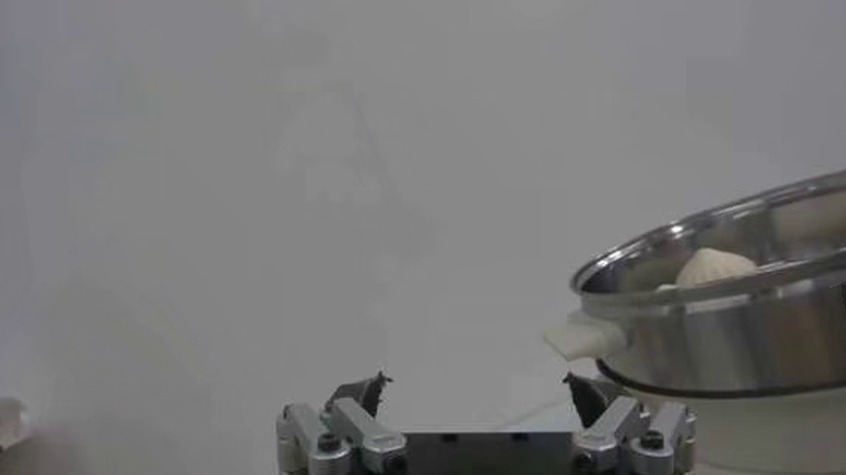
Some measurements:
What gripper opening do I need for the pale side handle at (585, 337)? Around 6.0 centimeters.
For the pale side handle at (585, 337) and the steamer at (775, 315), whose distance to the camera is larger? The pale side handle.
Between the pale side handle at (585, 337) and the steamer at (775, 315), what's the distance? Around 11.4 centimeters.
